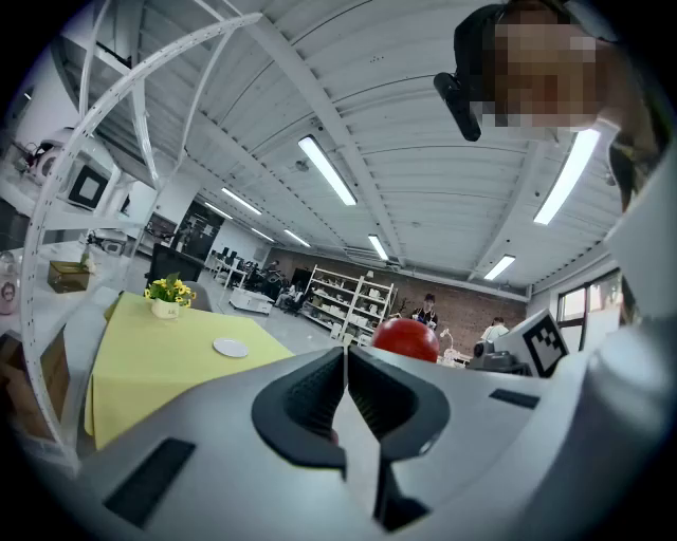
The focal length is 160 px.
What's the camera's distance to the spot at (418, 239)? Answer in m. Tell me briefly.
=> 3.45 m.
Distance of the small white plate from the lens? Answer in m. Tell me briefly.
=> The camera is 0.55 m from the small white plate.
